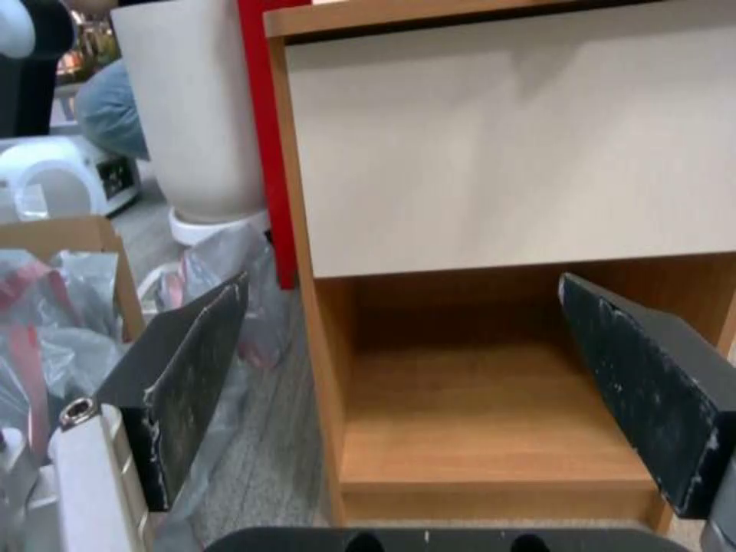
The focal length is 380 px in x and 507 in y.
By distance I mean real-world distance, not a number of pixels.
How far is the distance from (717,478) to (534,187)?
0.793 feet

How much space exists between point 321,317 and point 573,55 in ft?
0.865

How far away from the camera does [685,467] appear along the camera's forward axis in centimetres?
7.6

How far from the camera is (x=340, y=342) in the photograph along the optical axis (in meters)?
0.470

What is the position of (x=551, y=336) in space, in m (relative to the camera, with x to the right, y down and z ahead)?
(0.287, 0.072, 0.580)

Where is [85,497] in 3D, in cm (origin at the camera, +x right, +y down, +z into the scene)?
(-4.6, 2.7, 6.1)

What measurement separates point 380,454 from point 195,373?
0.394 meters

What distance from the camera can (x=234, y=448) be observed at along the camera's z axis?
568 millimetres

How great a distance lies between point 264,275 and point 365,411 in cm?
42.3

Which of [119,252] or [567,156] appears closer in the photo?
[567,156]

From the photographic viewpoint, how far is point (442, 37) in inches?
10.06

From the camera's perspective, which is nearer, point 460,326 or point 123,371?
point 123,371

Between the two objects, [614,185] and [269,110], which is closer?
[614,185]

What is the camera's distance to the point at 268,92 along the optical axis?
0.736 metres

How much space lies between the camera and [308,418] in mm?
600

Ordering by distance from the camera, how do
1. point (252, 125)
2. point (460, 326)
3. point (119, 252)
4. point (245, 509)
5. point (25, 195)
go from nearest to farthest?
point (245, 509), point (460, 326), point (119, 252), point (252, 125), point (25, 195)

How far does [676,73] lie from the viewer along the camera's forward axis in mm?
254

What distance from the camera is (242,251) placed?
736mm

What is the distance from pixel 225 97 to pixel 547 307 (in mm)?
731

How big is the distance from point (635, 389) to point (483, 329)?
537 millimetres

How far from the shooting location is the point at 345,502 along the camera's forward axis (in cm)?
45.1

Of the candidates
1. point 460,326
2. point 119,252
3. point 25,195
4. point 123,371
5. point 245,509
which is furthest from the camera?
point 25,195

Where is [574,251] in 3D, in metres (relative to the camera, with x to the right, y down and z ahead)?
(0.173, -0.015, 0.311)
